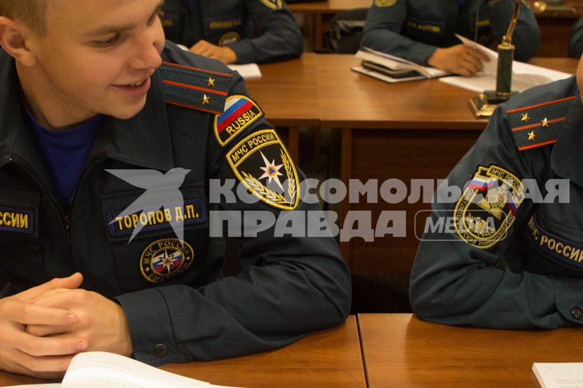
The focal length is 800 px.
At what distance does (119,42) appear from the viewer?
3.47 feet

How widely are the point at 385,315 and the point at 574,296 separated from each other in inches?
10.7

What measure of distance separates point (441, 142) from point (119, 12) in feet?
4.23

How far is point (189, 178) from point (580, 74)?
2.03 feet

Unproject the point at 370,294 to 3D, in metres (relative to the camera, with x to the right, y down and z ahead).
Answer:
(0.26, 0.33, 2.58)

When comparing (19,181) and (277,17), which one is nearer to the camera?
(19,181)

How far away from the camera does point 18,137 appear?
1.14 metres

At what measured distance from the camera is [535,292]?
1108 mm

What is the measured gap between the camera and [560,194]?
1.24 m

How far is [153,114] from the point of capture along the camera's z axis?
3.91ft

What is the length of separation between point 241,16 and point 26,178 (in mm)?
2063

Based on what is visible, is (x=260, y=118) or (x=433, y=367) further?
(x=260, y=118)

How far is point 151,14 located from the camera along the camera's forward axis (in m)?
1.07

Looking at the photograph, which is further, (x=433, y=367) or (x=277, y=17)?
(x=277, y=17)

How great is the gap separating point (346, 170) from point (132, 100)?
45.4 inches

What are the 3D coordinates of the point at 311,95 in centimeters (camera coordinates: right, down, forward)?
(6, -29, 233)

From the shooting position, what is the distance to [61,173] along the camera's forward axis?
122cm

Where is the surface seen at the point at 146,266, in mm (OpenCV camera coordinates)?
(-225, 114, 1254)

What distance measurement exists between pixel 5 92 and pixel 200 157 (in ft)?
0.95

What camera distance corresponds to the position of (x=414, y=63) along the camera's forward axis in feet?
8.63

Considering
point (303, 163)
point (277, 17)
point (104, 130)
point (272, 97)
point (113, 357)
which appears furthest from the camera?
point (303, 163)

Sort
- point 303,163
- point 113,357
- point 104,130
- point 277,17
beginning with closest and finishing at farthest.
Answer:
point 113,357 < point 104,130 < point 277,17 < point 303,163

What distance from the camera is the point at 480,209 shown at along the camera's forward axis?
1203 mm
